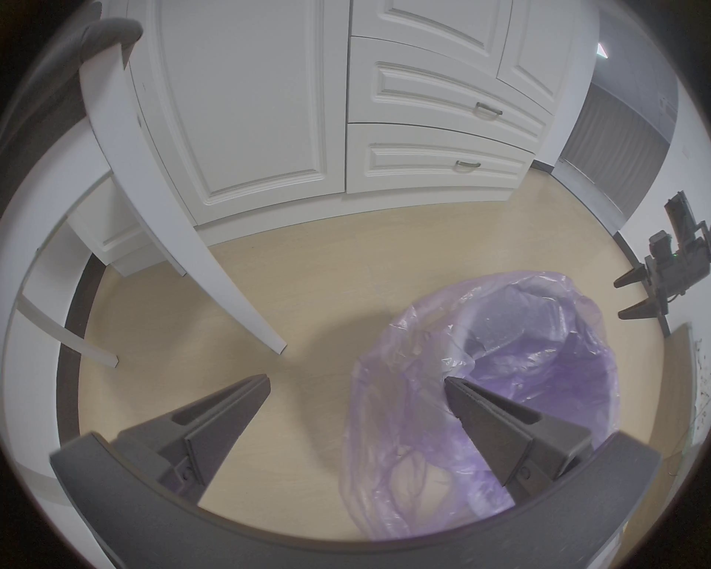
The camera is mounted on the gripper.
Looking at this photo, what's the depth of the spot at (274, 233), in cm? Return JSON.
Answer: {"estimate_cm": 51.2}
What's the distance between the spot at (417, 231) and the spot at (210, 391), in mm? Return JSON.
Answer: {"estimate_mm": 637}
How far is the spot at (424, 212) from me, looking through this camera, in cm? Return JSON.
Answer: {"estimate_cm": 59.5}
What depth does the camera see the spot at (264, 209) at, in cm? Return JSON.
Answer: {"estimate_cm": 45.3}
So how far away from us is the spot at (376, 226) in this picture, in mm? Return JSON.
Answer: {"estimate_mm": 540}
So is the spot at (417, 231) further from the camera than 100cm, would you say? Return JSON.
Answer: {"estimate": false}
